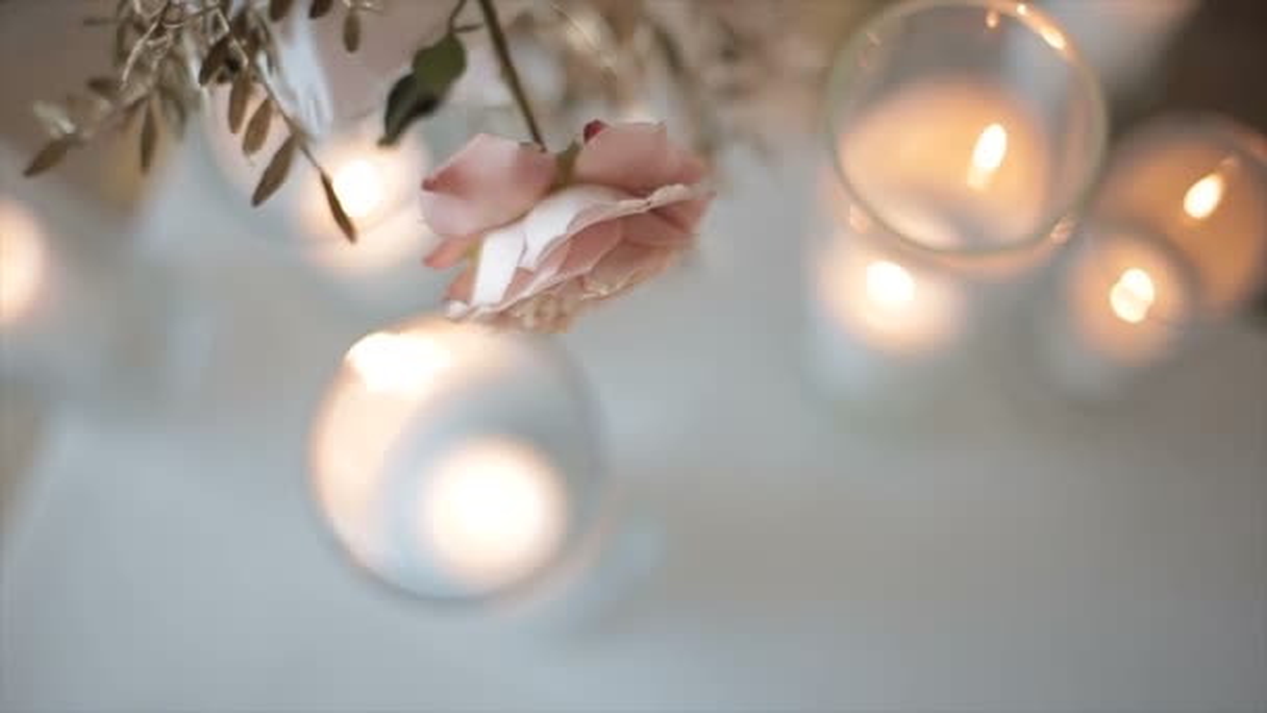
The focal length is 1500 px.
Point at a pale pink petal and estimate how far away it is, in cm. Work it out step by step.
Position in the image: (592, 211)
Edge pixels: (526, 230), (709, 188)
Apparent span = √((709 - 526)² + (230 - 188)²) = 188 px
Physical span ≈ 3.8 cm
Depth = focal length × physical span / apparent span = 1500 × 3.8 / 188 = 30.3 cm
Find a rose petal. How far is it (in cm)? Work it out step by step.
Position in the image: (486, 186)
Edge pixels: (424, 213), (553, 157)
Apparent span = √((553 - 424)² + (213 - 157)²) = 141 px
Physical span ≈ 2.9 cm
Depth = focal length × physical span / apparent span = 1500 × 2.9 / 141 = 30.9 cm
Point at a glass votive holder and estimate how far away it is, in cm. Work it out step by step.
Position in the image: (461, 463)
Edge pixels: (340, 370), (588, 563)
Apparent span = √((588 - 340)² + (563 - 370)²) = 314 px
Physical span ≈ 9.3 cm
Depth = focal length × physical span / apparent span = 1500 × 9.3 / 314 = 44.4 cm
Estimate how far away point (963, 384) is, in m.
0.500
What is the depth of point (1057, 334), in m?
0.484
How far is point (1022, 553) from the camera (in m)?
0.459
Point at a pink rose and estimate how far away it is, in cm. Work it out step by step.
Position in the image: (561, 222)
Edge pixels: (428, 257), (707, 188)
Apparent span = √((707 - 428)² + (257 - 188)²) = 287 px
Physical span ≈ 6.0 cm
Depth = focal length × physical span / apparent span = 1500 × 6.0 / 287 = 31.4 cm
